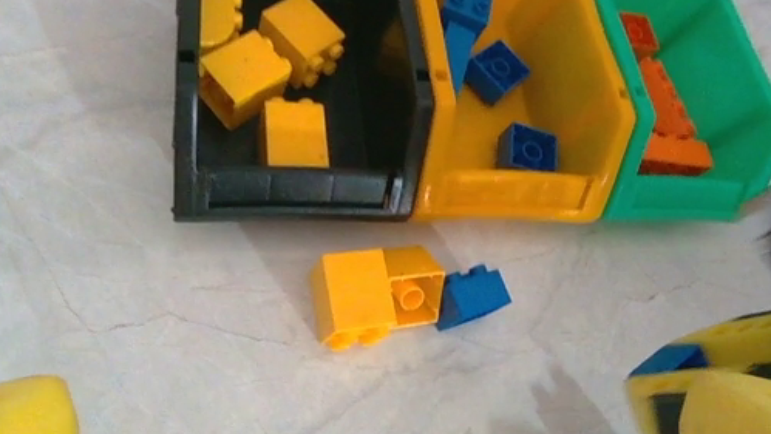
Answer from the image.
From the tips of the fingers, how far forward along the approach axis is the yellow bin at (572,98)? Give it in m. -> About 0.287 metres.
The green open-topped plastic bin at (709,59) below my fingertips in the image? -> No.
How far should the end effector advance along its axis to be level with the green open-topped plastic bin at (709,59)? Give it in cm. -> That'd be 34.4 centimetres.
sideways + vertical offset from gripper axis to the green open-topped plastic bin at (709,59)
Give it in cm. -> Shift 23.5 centimetres to the right and 3.7 centimetres down.
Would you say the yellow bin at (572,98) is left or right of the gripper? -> For the yellow bin at (572,98), it's right.
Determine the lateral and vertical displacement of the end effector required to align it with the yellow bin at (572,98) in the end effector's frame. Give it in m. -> The sideways and vertical offset from the gripper's axis to the yellow bin at (572,98) is 0.122 metres to the right and 0.046 metres down.
